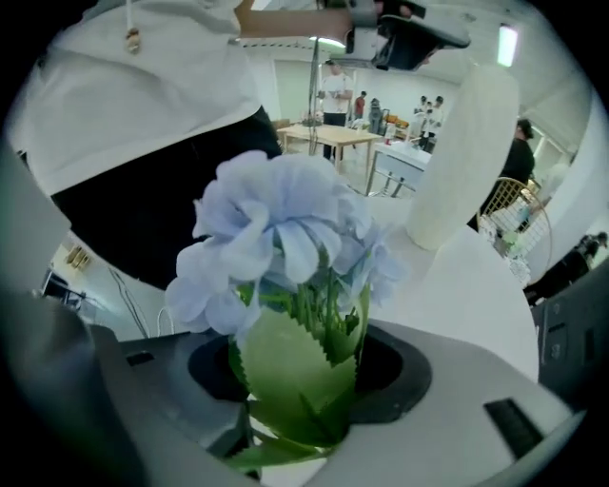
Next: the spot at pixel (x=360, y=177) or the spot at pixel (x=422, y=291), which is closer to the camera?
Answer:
The spot at pixel (x=422, y=291), it seems.
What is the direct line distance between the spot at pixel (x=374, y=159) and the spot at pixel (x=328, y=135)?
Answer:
I'd say 67.3 cm.
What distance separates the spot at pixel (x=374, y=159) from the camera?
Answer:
Somewhere near 111.0 cm.
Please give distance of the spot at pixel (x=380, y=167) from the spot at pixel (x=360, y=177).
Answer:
I'd say 113.1 cm.
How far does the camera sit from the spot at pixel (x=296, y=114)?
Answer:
The spot at pixel (x=296, y=114) sits about 306.4 cm away.
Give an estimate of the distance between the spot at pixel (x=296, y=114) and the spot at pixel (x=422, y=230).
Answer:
About 450.3 cm, straight-line.
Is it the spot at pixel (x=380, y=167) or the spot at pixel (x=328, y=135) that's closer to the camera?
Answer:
The nearer one is the spot at pixel (x=380, y=167).
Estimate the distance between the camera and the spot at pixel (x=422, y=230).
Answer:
Around 17.7 cm.
